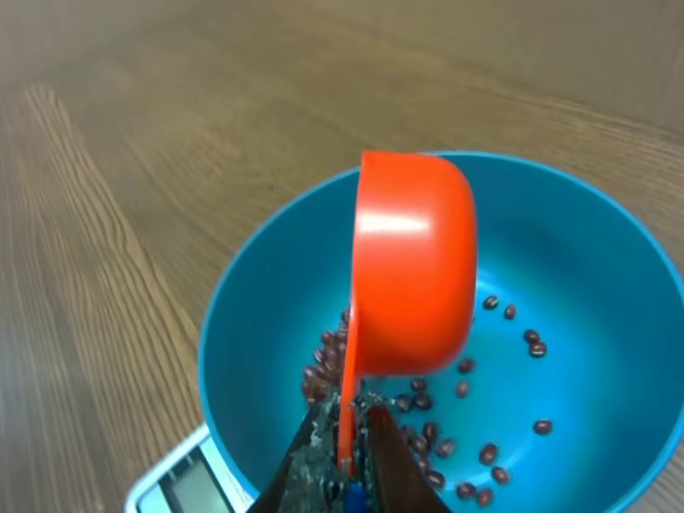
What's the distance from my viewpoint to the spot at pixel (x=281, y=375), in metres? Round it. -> 0.21 metres
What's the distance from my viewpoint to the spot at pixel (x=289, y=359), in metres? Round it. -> 0.22 metres
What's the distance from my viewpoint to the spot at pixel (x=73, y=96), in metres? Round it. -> 0.67 metres
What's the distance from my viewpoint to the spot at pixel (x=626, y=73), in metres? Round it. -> 0.35 metres
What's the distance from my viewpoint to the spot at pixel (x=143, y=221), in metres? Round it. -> 0.42 metres
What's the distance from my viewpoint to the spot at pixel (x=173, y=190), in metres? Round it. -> 0.44 metres
